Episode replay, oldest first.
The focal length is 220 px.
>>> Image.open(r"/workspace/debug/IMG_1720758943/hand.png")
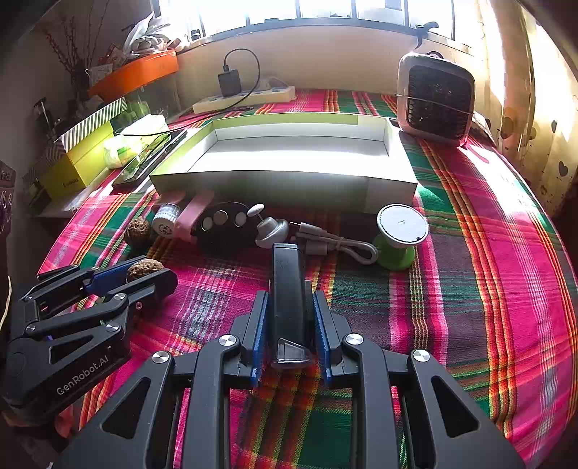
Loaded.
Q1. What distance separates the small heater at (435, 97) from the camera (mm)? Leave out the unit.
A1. 199

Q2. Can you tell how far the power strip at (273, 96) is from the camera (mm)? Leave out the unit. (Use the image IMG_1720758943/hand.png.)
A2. 406

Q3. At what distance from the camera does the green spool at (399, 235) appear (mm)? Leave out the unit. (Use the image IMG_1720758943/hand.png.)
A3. 116

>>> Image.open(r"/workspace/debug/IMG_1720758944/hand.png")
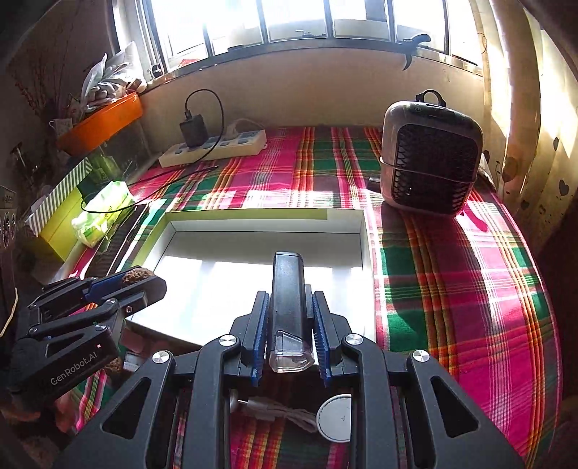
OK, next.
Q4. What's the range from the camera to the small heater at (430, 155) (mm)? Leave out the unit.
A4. 179

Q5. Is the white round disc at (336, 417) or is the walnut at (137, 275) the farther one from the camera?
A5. walnut

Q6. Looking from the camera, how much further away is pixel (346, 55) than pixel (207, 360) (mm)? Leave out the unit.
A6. 264

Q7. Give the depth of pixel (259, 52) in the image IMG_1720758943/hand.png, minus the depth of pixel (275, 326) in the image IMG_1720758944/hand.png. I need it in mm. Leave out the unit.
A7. 330

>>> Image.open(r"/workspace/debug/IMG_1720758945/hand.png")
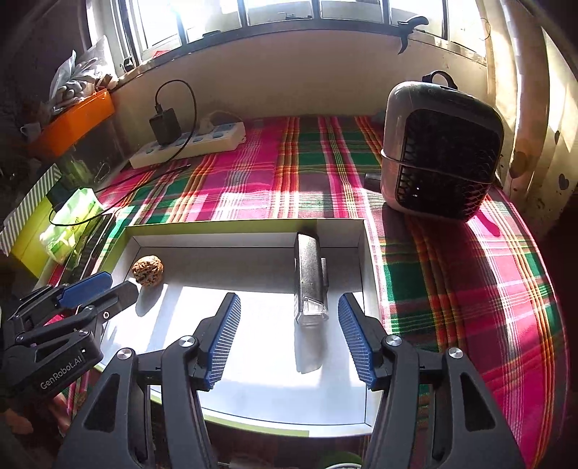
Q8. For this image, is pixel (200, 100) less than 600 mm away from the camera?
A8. yes

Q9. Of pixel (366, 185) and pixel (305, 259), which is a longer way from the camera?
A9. pixel (366, 185)

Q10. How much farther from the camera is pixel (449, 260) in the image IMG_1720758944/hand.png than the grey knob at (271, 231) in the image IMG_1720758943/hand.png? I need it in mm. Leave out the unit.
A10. 47

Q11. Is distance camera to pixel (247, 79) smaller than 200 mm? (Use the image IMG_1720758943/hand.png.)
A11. no

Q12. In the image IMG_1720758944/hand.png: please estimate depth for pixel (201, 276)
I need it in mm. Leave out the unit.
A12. 222

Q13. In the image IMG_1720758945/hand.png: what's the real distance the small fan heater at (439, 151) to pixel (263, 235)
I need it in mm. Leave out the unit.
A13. 165

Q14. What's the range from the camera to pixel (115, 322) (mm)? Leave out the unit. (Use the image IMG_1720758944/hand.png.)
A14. 89

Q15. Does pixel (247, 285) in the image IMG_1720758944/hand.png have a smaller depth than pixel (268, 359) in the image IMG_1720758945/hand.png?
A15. no

